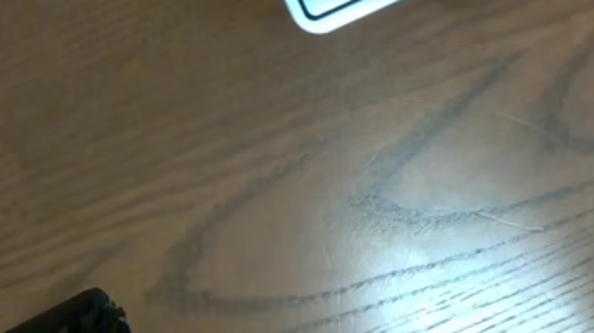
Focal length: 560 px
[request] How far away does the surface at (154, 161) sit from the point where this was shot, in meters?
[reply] About 0.291 meters from the camera.
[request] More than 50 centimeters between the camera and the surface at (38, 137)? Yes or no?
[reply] No.
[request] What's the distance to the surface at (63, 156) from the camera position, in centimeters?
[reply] Looks like 29.7 centimeters.
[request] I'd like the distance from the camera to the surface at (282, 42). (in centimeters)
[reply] The surface at (282, 42) sits about 27.1 centimeters away.
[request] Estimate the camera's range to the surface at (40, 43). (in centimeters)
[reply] Close to 28.8 centimeters.
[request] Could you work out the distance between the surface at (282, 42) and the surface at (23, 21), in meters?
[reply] Around 0.125 meters.
